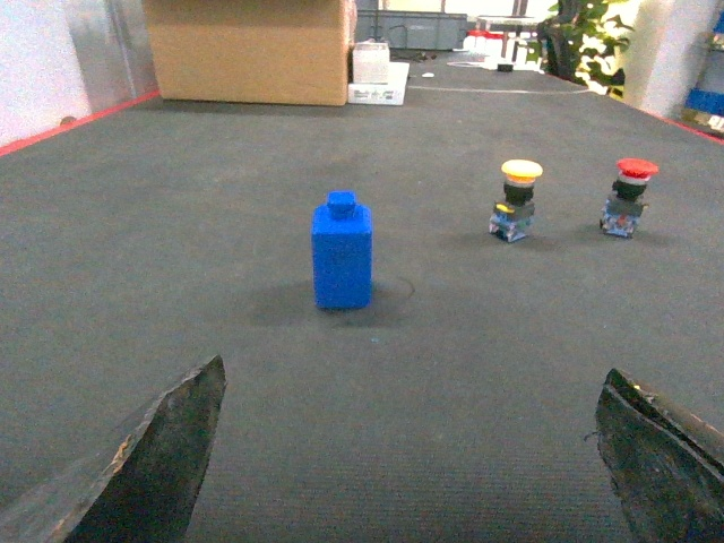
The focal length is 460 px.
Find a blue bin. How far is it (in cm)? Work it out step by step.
Location: (341, 221)
Endpoints: (342, 191), (342, 308)
Apparent size = 308 - 191 = 117 px
Physical size: about 9.6 cm
Depth = focal length * physical size / apparent size = 460 * 9.6 / 117 = 37.7 cm
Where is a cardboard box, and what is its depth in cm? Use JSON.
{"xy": [360, 93], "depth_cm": 115.9}
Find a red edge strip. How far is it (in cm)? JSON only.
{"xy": [20, 144], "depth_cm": 80.1}
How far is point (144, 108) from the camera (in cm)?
107.4
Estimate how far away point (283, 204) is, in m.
0.582
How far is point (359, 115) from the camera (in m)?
1.047
